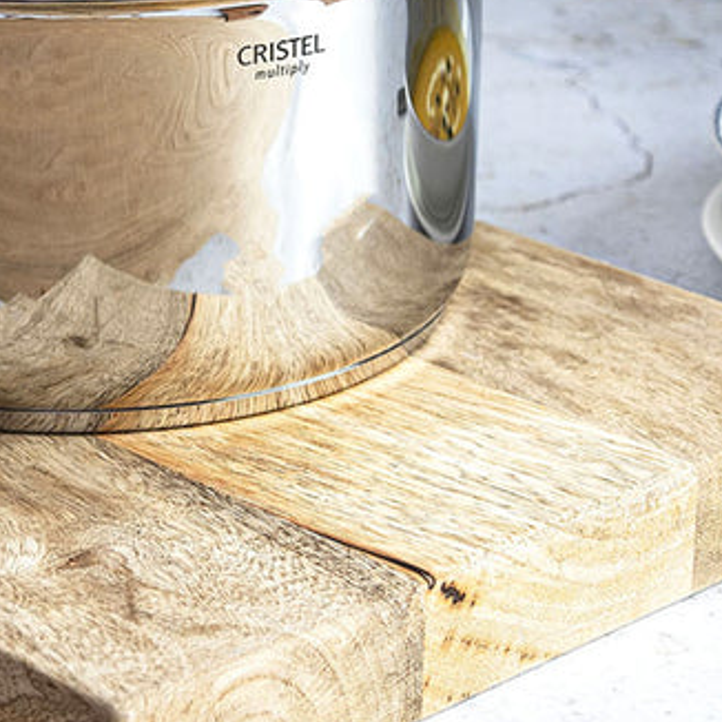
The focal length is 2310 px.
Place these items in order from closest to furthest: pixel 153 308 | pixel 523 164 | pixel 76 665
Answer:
pixel 76 665 → pixel 153 308 → pixel 523 164

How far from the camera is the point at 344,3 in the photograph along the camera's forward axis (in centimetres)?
80

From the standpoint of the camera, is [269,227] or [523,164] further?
[523,164]

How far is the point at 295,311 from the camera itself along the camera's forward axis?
2.77 ft

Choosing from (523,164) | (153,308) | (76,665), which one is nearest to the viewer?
(76,665)

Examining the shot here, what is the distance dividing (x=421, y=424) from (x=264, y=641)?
0.59ft

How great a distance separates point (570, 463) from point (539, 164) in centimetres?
48

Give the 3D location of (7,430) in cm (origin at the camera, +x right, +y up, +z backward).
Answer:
(-13, -3, -83)

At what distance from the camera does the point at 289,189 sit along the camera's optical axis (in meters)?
0.82

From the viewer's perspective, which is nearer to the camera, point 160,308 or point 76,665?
point 76,665

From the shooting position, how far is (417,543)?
0.76m

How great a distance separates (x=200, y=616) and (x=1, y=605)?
6cm

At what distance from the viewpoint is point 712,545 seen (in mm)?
831

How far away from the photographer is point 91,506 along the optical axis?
0.78 metres

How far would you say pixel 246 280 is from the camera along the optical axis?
0.82 meters

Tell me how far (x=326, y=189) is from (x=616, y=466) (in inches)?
5.6

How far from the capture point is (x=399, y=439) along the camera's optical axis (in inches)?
33.2

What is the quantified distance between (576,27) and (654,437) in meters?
0.76

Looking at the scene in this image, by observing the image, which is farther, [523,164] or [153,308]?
[523,164]

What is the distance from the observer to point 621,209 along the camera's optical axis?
1214mm

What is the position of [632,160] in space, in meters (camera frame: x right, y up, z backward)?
(0.15, 0.11, -1.30)

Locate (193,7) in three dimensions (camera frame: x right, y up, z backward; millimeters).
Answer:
(-56, 117, -761)

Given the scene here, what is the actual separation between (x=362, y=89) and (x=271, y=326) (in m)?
0.09
